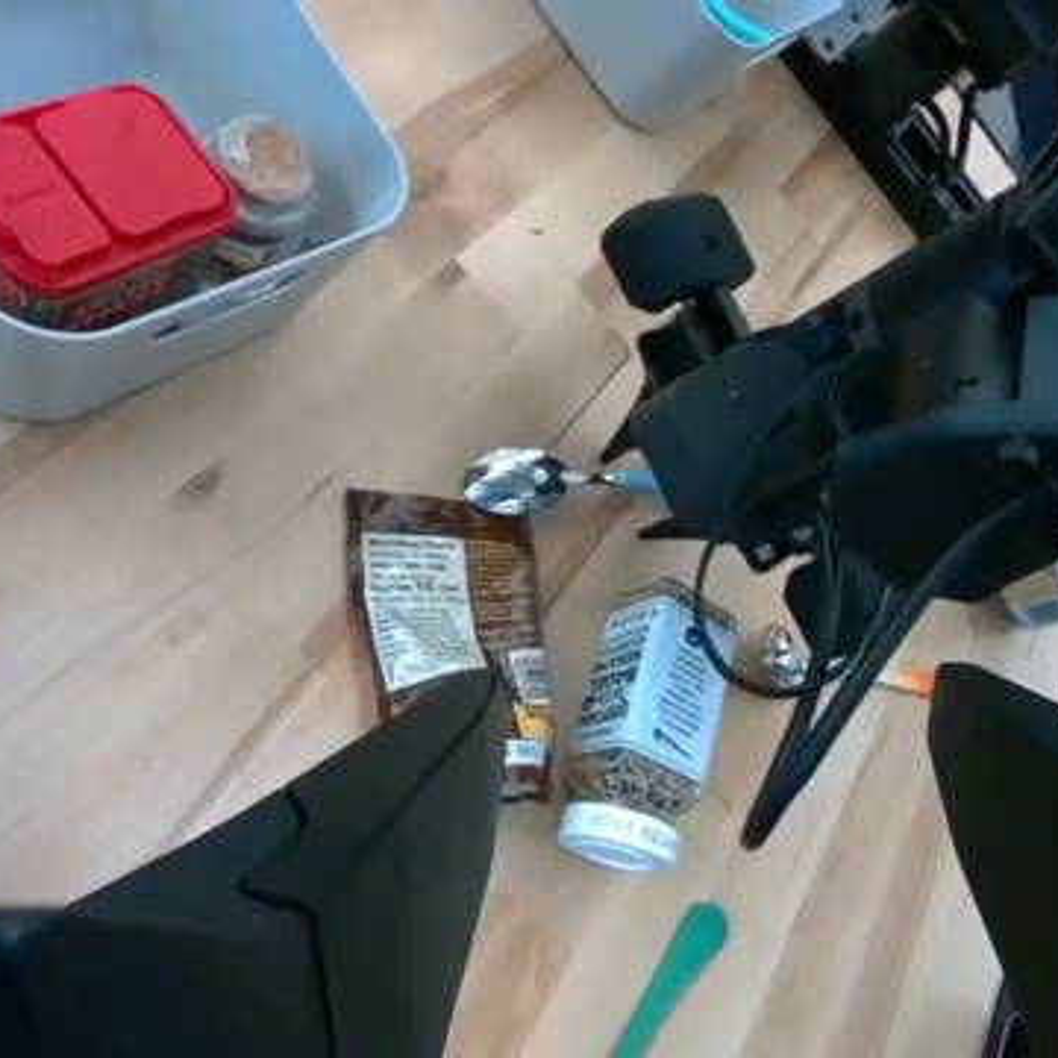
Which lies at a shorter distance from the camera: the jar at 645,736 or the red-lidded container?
the red-lidded container
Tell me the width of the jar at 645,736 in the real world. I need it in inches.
2.2 inches
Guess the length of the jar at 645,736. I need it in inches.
4.4 inches
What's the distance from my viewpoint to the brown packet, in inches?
14.5 inches
